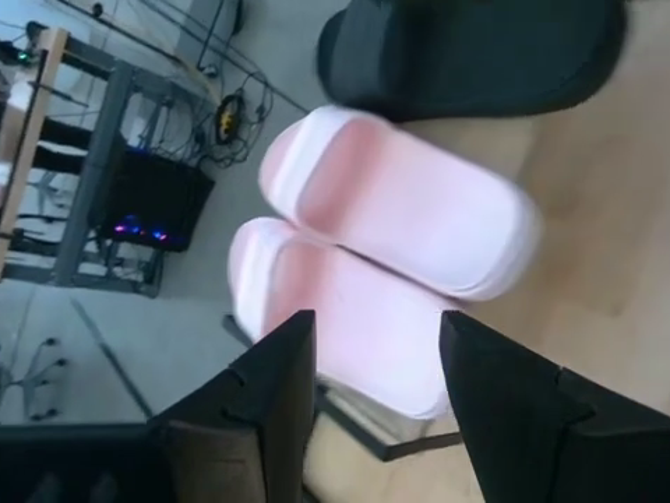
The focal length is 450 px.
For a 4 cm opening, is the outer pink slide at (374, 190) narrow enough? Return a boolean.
False
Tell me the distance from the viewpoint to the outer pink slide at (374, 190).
It's about 31.7 cm away.
